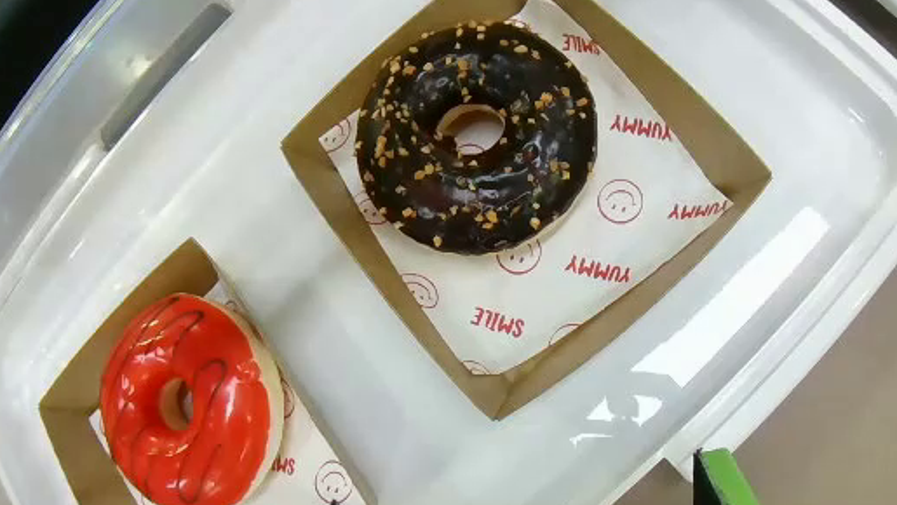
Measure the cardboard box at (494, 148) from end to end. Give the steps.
True span ≈ 14.8 cm
Edge pixels: (390, 36), (645, 311)
Apparent span = sqrt((645 - 390)^2 + (311 - 36)^2) = 375 px
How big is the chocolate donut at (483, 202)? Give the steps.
True span ≈ 8.9 cm
Edge pixels: (360, 165), (594, 111)
Apparent span = sqrt((594 - 360)^2 + (165 - 111)^2) = 240 px
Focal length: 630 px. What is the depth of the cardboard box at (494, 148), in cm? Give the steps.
Depth = focal length * true span / apparent span = 630 * 14.8 / 375 = 24.9 cm
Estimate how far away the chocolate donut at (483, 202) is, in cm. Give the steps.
Depth = focal length * true span / apparent span = 630 * 8.9 / 240 = 23.4 cm
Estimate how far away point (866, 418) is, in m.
0.21
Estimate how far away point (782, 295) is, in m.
0.22
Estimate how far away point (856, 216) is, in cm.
21.5
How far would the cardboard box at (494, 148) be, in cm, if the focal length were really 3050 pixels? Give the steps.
Depth = focal length * true span / apparent span = 3050 * 14.8 / 375 = 120.4 cm
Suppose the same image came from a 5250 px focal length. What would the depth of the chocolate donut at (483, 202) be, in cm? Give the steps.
Depth = focal length * true span / apparent span = 5250 * 8.9 / 240 = 194.7 cm
